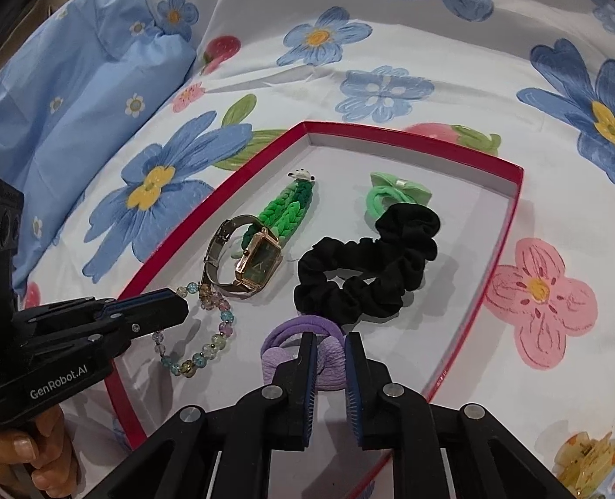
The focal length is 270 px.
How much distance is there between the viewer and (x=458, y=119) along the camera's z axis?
0.202m

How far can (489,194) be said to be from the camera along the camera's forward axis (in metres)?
0.158

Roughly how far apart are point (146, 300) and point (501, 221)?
0.229m

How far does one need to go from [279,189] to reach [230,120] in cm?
17.7

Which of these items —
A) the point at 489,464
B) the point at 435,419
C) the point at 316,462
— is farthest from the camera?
the point at 316,462

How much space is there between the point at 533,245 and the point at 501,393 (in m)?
0.098

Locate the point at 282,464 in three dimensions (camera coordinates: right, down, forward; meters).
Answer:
(-0.014, 0.104, 0.100)

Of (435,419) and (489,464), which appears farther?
(435,419)

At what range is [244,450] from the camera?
0.050 m

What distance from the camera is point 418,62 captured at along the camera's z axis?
0.826ft

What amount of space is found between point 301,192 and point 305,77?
21.7 cm

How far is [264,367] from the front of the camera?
12.8 centimetres

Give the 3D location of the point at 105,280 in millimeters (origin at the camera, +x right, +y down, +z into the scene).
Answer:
(-215, 27, 224)

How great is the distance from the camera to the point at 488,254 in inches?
5.28

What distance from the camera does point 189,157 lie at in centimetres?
30.4

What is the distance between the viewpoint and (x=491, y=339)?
10.8cm

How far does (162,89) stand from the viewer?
0.441 metres

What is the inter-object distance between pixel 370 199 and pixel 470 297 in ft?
0.296

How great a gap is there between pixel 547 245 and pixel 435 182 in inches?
3.73

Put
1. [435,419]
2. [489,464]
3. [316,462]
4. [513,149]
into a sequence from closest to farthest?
1. [489,464]
2. [435,419]
3. [316,462]
4. [513,149]

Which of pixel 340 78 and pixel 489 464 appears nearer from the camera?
pixel 489 464

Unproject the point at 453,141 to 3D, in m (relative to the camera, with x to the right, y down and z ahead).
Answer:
(0.119, -0.094, 0.187)

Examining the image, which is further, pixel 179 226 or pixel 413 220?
pixel 179 226
